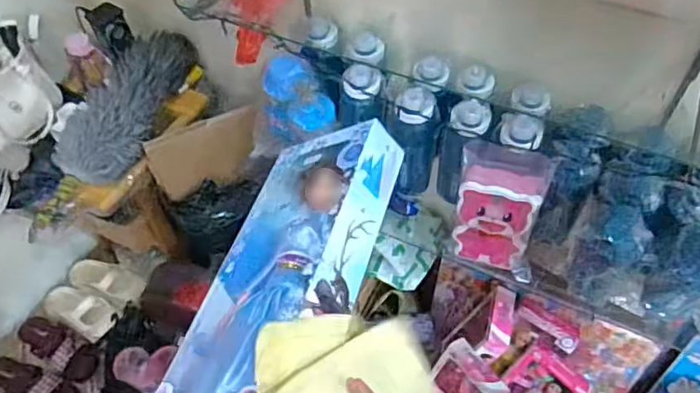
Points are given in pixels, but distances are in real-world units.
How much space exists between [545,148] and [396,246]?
0.442m

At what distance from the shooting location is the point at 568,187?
837 millimetres

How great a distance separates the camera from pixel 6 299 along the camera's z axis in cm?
146.9

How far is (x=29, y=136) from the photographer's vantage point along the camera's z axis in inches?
46.93

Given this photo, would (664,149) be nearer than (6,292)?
Yes

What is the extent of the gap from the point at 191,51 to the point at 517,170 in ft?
2.680

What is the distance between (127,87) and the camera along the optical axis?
1172 millimetres

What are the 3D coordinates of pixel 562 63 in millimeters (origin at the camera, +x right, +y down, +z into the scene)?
(345, -216, 878)

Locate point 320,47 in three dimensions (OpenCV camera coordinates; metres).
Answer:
(-0.051, -0.262, 0.974)

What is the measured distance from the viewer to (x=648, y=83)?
2.619ft

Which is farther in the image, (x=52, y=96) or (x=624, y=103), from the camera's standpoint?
(x=52, y=96)

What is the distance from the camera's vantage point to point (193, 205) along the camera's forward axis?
1.263 m

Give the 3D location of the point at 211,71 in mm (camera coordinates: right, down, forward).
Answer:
(-344, -311, 1402)

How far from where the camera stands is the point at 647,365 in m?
1.143

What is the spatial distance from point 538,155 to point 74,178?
869mm

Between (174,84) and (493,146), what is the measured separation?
2.494 feet

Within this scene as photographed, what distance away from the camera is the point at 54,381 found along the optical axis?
1.408 metres

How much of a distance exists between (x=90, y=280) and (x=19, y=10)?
2.573 ft

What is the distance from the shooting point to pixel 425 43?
0.999 meters

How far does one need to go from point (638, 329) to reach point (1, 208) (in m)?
1.303

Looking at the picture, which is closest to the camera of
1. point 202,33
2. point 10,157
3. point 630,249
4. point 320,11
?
point 630,249

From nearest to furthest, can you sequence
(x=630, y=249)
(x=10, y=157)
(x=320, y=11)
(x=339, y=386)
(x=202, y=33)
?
(x=339, y=386), (x=630, y=249), (x=320, y=11), (x=10, y=157), (x=202, y=33)

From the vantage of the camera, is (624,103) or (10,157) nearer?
(624,103)
